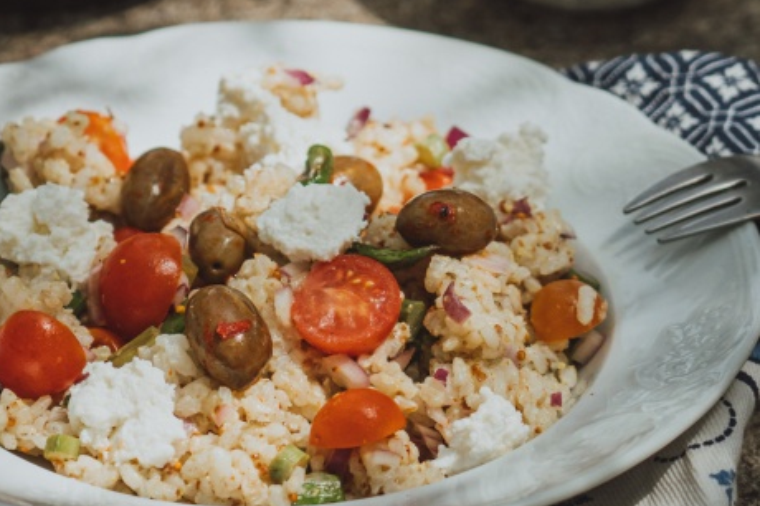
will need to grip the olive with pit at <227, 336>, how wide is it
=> ~2.0 centimeters
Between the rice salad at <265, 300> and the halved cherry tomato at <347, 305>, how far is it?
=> ~2.4 centimeters
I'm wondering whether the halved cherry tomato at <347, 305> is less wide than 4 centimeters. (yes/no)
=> yes
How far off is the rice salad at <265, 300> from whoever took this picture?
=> ~73.4 centimeters
